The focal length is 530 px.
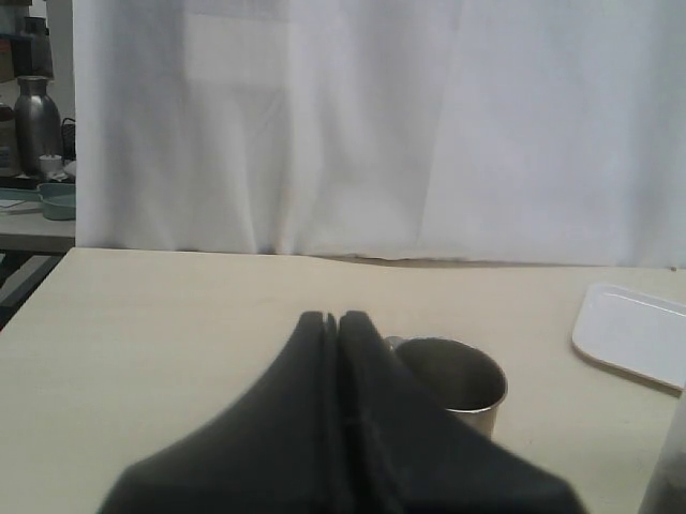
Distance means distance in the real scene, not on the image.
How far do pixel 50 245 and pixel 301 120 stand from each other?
16.13 inches

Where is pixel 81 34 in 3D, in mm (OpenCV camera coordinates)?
(-296, -227, 610)

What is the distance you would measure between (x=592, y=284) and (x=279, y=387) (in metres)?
0.697

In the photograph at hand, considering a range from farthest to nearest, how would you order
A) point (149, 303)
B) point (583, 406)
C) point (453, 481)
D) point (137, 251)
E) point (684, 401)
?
point (137, 251)
point (149, 303)
point (583, 406)
point (684, 401)
point (453, 481)

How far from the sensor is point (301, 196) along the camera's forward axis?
0.690 meters

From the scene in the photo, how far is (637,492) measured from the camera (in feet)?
1.275

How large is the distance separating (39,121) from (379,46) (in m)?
0.719

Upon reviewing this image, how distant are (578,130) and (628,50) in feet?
0.356

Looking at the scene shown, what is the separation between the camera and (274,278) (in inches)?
25.84

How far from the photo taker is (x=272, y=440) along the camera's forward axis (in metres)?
0.065

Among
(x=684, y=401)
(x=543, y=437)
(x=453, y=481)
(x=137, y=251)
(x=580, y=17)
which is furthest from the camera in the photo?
(x=137, y=251)

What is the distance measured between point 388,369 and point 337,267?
0.614 m

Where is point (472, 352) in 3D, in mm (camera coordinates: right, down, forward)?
(100, 92, 403)

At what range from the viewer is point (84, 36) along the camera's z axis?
2.004 ft

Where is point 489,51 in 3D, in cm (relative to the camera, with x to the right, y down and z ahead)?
(17.8, -21.8, 63.9)

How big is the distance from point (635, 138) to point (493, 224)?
21.3 centimetres

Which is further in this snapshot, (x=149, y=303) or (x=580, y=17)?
(x=580, y=17)

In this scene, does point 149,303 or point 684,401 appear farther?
point 149,303

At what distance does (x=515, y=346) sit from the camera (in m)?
0.557

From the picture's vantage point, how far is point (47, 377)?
1.499 feet

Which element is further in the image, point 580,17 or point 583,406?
point 580,17

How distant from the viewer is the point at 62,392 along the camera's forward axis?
44.1cm

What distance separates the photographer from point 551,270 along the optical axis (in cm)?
74.5
